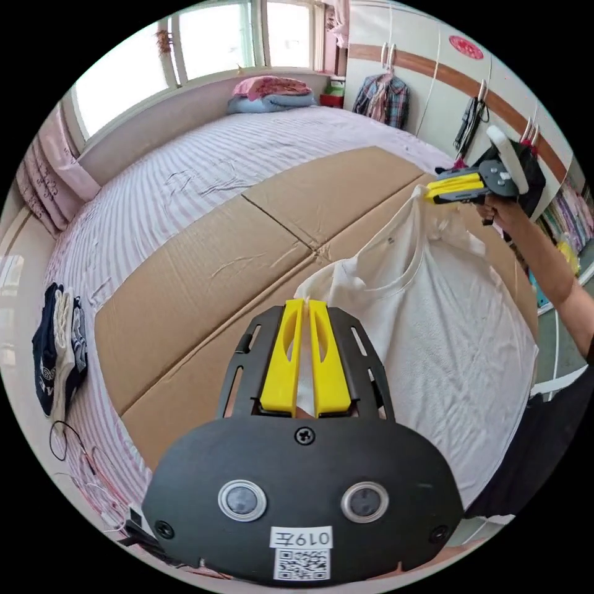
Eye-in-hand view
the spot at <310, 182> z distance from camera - 38.9 cm
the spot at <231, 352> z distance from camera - 23.8 cm
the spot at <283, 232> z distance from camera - 32.1 cm
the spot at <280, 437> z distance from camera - 4.6 cm
